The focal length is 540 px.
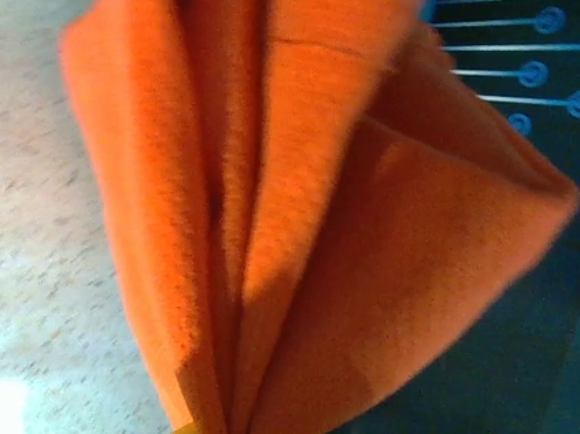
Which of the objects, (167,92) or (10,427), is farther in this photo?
(10,427)

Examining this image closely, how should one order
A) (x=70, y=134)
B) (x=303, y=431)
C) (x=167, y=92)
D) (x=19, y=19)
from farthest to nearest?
(x=70, y=134)
(x=19, y=19)
(x=167, y=92)
(x=303, y=431)

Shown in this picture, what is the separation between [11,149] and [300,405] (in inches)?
9.42

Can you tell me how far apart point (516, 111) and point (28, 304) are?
1.173 ft

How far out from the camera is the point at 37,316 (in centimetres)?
28.9

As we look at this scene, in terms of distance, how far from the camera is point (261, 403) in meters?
0.082

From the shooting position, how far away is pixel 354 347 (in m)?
0.093

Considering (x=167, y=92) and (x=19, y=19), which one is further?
(x=19, y=19)

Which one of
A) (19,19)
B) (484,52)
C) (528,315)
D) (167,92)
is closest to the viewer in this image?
(167,92)

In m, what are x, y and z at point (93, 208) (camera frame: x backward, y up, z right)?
(-0.299, 0.005, -0.112)

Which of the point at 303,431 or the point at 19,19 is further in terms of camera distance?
the point at 19,19

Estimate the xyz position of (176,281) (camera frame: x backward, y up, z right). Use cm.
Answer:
(-8.7, -1.1, -1.9)

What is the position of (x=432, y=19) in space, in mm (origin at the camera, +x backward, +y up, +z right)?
(-475, 165, 118)

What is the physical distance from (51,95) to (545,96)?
0.327 m

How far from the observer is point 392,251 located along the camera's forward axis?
10.8 cm

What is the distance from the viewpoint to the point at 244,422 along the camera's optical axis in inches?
3.12

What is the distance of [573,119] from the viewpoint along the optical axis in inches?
15.09

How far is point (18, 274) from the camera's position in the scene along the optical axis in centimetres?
27.7

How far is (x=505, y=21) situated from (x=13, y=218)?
37.3 centimetres

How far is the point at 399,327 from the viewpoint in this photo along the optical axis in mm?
99

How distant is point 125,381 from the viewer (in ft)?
1.107

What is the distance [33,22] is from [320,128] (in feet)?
0.707

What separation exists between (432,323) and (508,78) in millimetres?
365
